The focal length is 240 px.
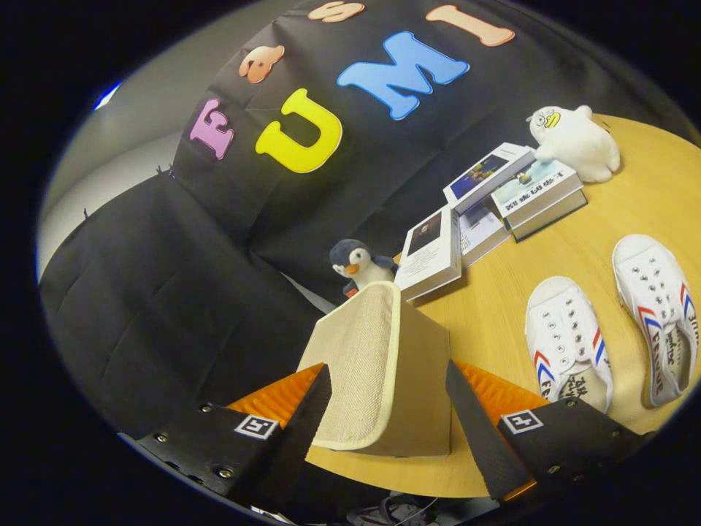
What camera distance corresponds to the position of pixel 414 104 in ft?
1.893

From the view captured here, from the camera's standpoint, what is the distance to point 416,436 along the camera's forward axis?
7.34 inches

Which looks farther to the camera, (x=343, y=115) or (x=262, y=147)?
(x=262, y=147)

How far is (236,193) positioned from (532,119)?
112.0 cm

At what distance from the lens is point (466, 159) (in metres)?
0.654

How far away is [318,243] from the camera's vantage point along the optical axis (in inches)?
41.39

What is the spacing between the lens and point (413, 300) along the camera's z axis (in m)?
0.543

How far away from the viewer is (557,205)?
0.921 feet

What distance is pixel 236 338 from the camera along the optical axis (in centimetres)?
87.0

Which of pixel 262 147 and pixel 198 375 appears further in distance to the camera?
pixel 262 147

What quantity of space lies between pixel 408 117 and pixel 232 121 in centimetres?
72.3

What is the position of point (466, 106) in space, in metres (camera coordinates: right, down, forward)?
(0.329, -0.568, 0.521)

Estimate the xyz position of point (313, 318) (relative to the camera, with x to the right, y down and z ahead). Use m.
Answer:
(-0.188, 0.312, 1.147)

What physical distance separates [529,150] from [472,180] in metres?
0.170

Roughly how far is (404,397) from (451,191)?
21.36 inches

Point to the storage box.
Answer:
(380, 366)

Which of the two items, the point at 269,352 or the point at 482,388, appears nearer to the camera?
the point at 482,388

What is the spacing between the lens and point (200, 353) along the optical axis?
2.383 feet

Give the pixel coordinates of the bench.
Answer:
[642,197]
